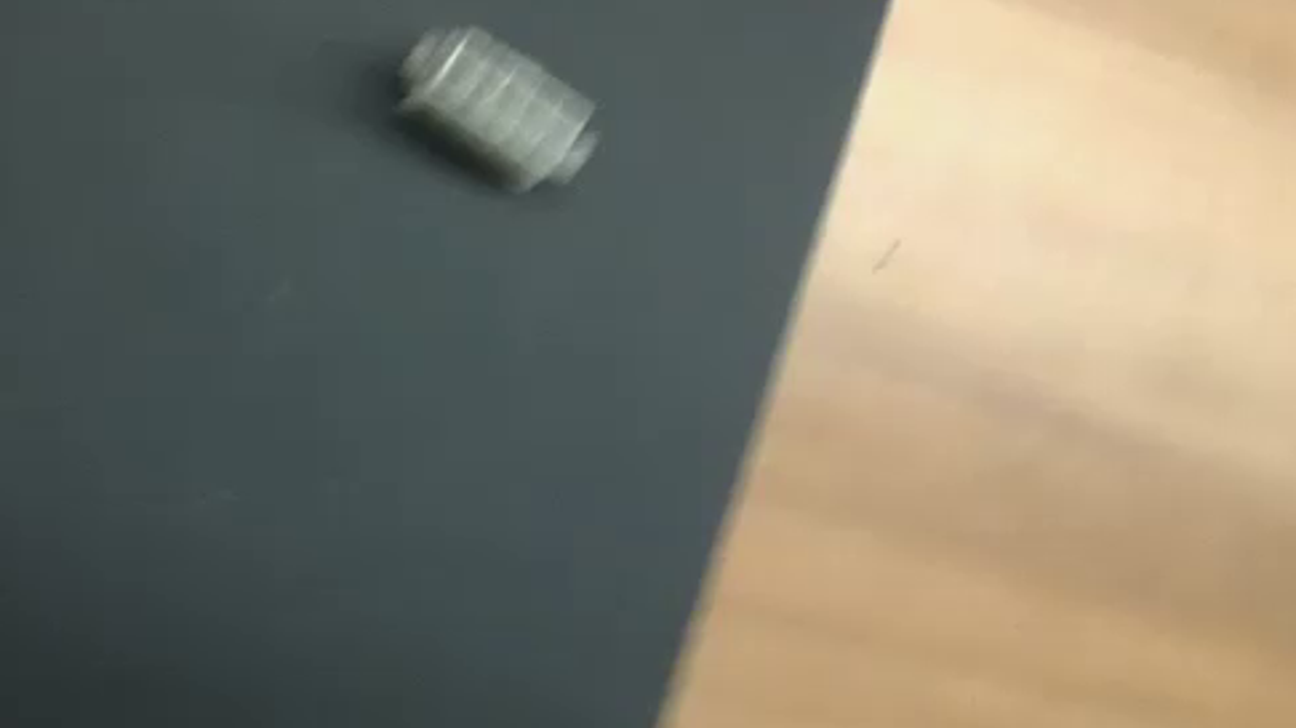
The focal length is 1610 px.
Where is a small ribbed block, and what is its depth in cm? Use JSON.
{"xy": [500, 108], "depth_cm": 24.2}
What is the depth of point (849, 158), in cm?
27.8
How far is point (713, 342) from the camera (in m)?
0.273
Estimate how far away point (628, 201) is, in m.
0.269
